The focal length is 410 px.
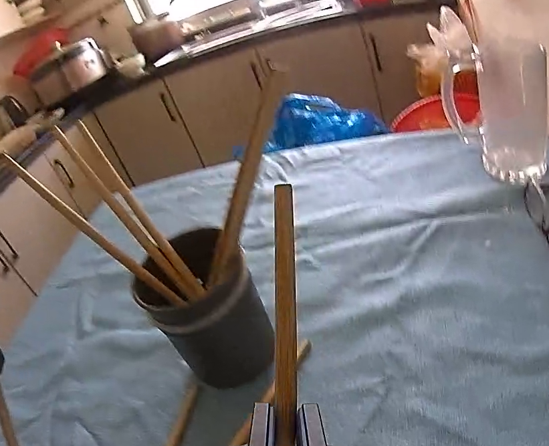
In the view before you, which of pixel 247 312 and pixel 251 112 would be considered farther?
pixel 251 112

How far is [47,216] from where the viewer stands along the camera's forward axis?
1.243m

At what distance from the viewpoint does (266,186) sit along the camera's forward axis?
53.6 cm

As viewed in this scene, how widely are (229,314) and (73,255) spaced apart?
0.405 m

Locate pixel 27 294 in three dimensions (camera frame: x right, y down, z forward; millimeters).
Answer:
(-769, 186, 1096)

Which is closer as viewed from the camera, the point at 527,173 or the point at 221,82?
the point at 527,173

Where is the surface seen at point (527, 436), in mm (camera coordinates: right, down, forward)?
(160, 124, 195)

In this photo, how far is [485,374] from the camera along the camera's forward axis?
241mm

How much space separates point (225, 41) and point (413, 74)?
678mm

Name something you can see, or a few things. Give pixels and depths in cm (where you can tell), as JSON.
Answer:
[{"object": "glass jug", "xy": [514, 114]}, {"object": "cup", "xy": [213, 315], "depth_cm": 25.1}]

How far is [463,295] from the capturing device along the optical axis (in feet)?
0.990

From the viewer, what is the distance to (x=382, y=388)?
0.259 metres

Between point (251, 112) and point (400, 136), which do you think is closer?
point (400, 136)

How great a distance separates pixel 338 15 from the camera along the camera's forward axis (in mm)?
1248

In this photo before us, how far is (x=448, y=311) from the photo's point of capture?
11.62 inches

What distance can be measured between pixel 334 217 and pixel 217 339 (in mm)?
215

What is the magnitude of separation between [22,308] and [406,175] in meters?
1.139

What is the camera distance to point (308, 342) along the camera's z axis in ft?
1.011
